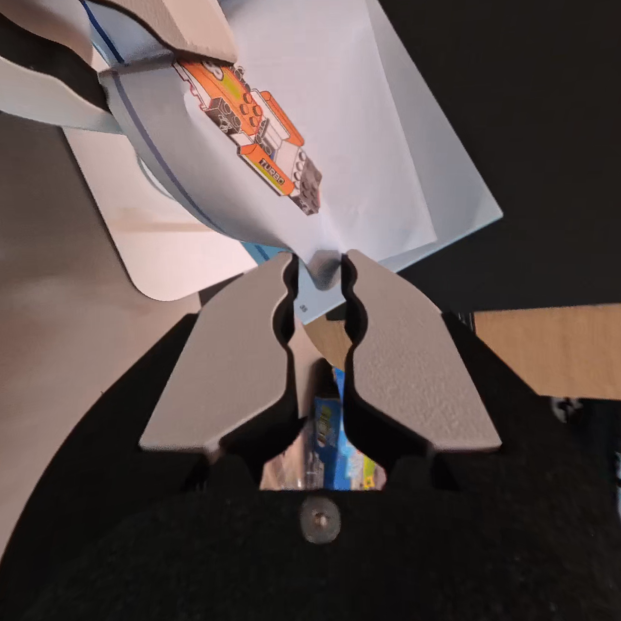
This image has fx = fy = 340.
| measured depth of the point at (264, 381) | 0.077 m |
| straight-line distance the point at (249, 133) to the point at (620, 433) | 1.772 m |
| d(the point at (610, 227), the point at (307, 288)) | 0.114 m |
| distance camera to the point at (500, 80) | 0.112 m |
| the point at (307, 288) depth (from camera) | 0.156 m |
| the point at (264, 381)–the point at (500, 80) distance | 0.128 m |
